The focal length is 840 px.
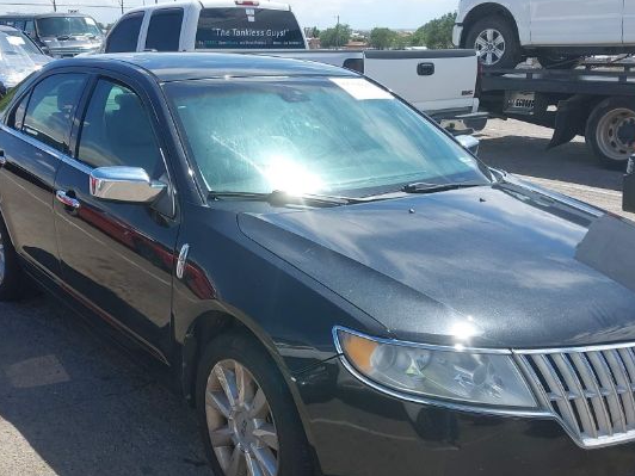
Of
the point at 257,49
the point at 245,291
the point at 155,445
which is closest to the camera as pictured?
the point at 245,291

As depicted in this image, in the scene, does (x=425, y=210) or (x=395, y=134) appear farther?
(x=395, y=134)

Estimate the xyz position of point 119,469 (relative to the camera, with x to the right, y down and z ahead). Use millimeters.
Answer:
(-876, 1026, 3661)

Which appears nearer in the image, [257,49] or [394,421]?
[394,421]

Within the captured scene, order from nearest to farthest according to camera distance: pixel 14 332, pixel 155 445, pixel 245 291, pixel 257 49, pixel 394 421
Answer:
1. pixel 394 421
2. pixel 245 291
3. pixel 155 445
4. pixel 14 332
5. pixel 257 49

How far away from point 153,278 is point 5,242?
7.41ft

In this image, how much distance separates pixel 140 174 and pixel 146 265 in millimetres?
424

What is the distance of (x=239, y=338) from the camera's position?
313 cm

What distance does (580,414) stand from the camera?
260cm

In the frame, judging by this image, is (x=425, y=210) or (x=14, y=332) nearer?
(x=425, y=210)

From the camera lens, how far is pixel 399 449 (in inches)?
103

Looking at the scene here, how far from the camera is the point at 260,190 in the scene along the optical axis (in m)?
3.64

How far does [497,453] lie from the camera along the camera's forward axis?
2.55 meters

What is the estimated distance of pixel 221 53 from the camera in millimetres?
5068

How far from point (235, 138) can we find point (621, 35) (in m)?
9.20

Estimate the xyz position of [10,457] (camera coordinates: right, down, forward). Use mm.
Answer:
(-1395, 995, 3734)

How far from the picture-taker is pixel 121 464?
370 cm

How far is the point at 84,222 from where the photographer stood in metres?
4.24

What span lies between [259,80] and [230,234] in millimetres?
1254

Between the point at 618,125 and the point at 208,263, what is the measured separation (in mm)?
9426

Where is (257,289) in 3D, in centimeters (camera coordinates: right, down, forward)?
(-22, 19, 306)

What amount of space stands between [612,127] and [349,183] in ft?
28.4

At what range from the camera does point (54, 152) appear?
4.68 meters
